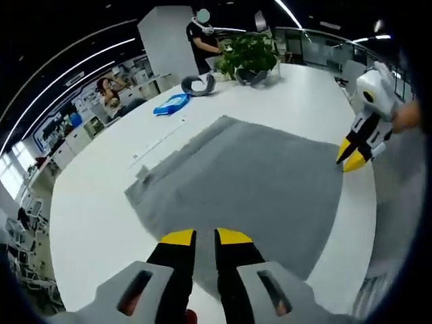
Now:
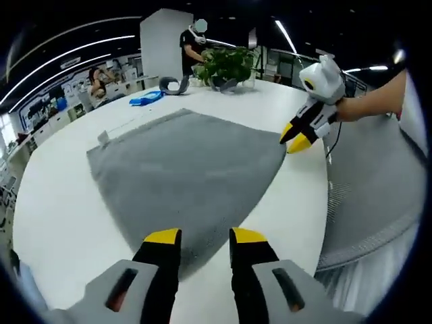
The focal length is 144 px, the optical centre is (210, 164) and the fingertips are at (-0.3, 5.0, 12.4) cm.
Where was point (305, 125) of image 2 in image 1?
[361, 142]
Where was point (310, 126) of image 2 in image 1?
[367, 144]
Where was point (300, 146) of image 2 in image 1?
[355, 165]
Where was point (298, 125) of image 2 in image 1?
[355, 142]
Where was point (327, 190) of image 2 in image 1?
[375, 207]
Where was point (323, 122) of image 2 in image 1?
[379, 141]
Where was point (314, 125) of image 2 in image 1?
[370, 144]
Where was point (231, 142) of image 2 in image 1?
[289, 159]
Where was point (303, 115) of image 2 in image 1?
[359, 130]
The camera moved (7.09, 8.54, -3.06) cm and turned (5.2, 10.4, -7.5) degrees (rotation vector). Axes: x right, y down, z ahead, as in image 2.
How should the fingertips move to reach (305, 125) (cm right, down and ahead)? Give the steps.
In image 1: (361, 142)
Lens distortion: too large to triangulate
Estimated depth: about 21.8 cm
Right of the camera: about 17.9 cm
Down from the camera: about -7.2 cm
Offset = (right, down, depth) - fingertips = (17.9, -7.2, 21.8) - (-0.3, 5.0, 12.4) = (18.2, -12.2, 9.4) cm
Would the fingertips close on that exact spot? no
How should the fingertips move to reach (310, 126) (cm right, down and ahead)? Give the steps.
In image 1: (367, 144)
Lens distortion: too large to triangulate
Estimated depth: about 20.6 cm
Right of the camera: about 18.3 cm
Down from the camera: about -6.8 cm
Offset = (right, down, depth) - fingertips = (18.3, -6.8, 20.6) - (-0.3, 5.0, 12.4) = (18.6, -11.8, 8.2) cm
Would the fingertips close on that exact spot? no
